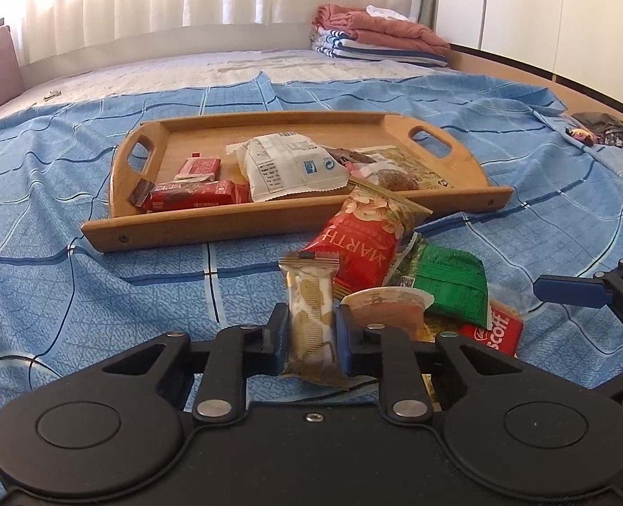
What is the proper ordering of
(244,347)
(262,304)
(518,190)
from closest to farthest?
1. (244,347)
2. (262,304)
3. (518,190)

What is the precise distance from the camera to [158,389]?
67 mm

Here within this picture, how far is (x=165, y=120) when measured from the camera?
38.3 centimetres

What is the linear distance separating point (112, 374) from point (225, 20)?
1637mm

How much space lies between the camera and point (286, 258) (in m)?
0.174

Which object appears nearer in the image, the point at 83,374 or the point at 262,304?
the point at 83,374

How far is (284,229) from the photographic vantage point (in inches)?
9.39

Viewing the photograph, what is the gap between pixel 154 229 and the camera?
0.694ft

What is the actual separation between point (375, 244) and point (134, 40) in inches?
63.72

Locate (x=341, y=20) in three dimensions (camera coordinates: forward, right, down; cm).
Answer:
(116.2, 12.7, -97.7)

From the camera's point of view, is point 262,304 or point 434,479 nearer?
point 434,479

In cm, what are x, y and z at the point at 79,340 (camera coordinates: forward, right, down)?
(15.1, -13.0, 5.2)

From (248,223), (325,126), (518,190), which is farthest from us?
(325,126)

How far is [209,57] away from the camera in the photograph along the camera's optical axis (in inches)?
45.89

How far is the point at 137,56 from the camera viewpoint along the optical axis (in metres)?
1.214

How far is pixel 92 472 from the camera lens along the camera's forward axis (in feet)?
0.123

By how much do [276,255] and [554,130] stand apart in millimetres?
699

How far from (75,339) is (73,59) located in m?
1.670

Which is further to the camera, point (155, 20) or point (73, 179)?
point (155, 20)

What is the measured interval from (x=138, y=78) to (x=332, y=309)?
3.452ft

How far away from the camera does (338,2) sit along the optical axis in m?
1.357

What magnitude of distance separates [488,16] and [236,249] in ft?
4.790

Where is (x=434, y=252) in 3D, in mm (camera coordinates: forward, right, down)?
(194, 75, 0)
